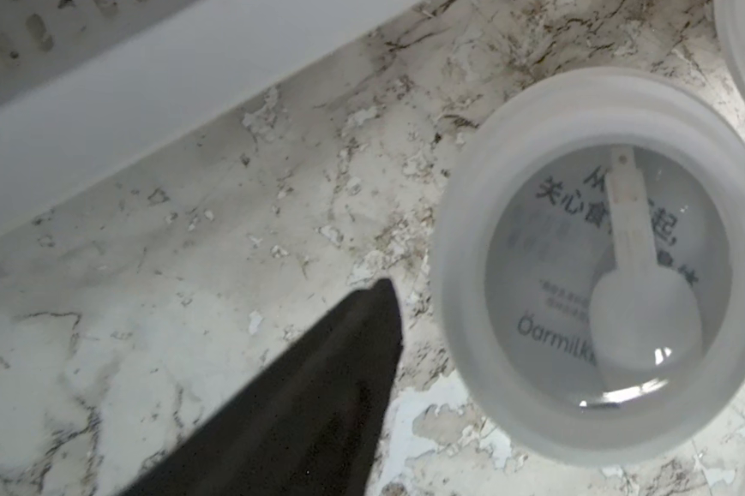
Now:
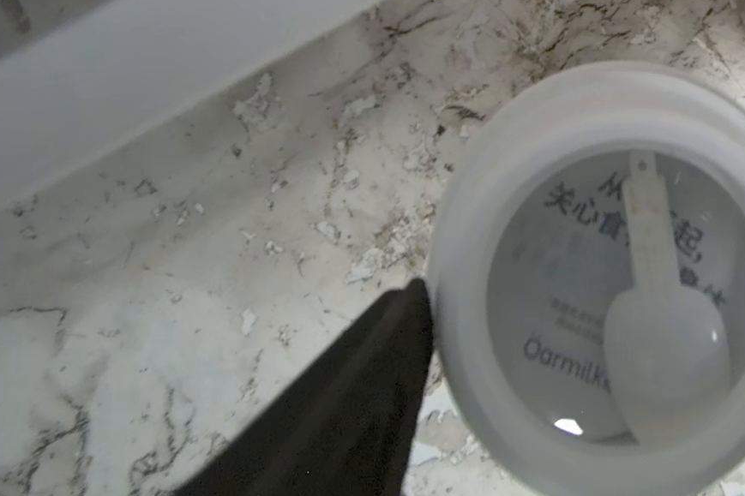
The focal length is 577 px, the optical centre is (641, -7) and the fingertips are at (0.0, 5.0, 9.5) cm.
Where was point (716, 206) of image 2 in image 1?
[688, 194]
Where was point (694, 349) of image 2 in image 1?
[670, 322]
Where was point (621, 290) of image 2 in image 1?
[604, 272]
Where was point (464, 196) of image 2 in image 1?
[459, 194]
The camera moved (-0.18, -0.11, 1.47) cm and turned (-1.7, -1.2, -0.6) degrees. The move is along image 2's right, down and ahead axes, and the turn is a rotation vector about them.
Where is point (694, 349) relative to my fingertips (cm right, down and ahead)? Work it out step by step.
Match in image 1: (670, 322)
Lens distortion: small
With the camera's turn undone = (670, 322) rotated by (1.7, 1.2, 0.6) degrees = (678, 300)
Shift in y = 300 - 349 = -49 px
Pixels from centre = 300 - (-7) = 307 px
Depth = (focal length * move down - pixels from centre * move ahead) / shift = (577 * (-0.11) - 307 * 1.47) / (-49) = (-63.47 - 451.29) / (-49) = -514.76 / (-49) = 10.5 cm
Right of the camera: about 1.0 cm
Down from the camera: about 6.1 cm
Offset = (right, down, depth) - fingertips = (1.0, 6.1, 10.5) - (0.0, 5.0, 9.5) = (1.0, 1.1, 1.0) cm
Would closing now pinch that exact spot? maybe
